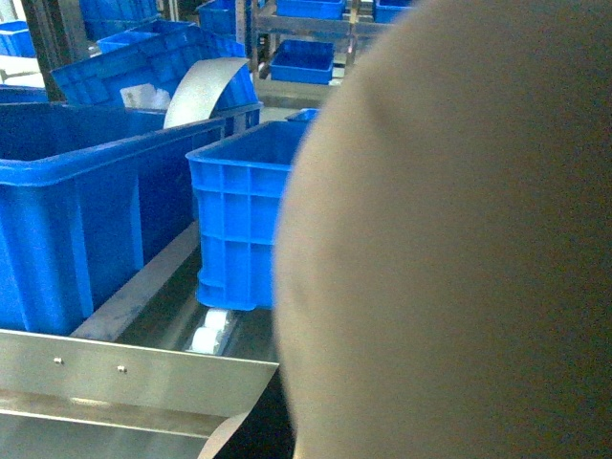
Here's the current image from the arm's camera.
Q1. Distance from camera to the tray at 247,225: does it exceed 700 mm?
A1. nope

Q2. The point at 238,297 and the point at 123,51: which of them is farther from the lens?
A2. point at 123,51

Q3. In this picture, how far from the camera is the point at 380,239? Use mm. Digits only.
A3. 52

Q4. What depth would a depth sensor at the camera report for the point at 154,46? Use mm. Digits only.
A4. 711

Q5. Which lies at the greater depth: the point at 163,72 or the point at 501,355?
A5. point at 163,72

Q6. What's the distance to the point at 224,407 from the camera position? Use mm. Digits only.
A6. 350

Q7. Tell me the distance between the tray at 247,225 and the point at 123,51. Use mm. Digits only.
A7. 615

